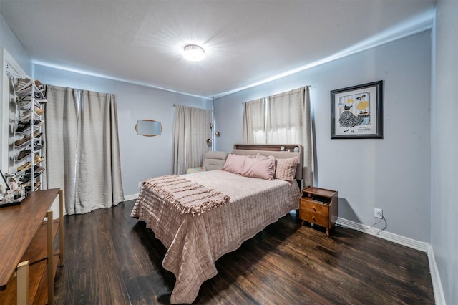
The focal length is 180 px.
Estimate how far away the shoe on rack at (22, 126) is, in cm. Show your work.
Edges: (15, 132), (30, 121)
Physical size ≈ 20.9 cm
Apparent size = √((30 - 15)² + (132 - 121)²) = 19 px
Depth = focal length · physical size / apparent size = 180 · 20.9 / 19 = 198.0 cm
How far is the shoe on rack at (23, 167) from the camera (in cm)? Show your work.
Edges: (16, 170), (31, 162)
Physical size ≈ 19.8 cm
Apparent size = √((31 - 16)² + (170 - 162)²) = 17 px
Depth = focal length · physical size / apparent size = 180 · 19.8 / 17 = 209.6 cm
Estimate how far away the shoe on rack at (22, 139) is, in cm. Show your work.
Edges: (14, 144), (30, 135)
Physical size ≈ 21.0 cm
Apparent size = √((30 - 14)² + (144 - 135)²) = 18 px
Depth = focal length · physical size / apparent size = 180 · 21.0 / 18 = 210.0 cm
